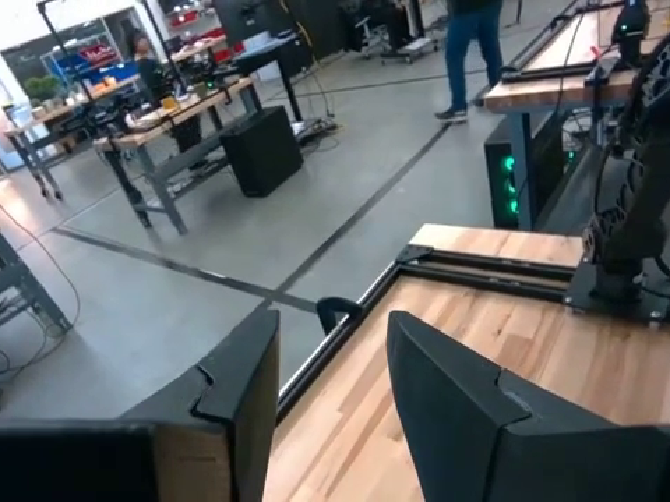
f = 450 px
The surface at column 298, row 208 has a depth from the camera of 125.6 in.
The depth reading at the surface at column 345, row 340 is 31.8 in.
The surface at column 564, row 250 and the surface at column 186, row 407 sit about 35.1 in from each other.
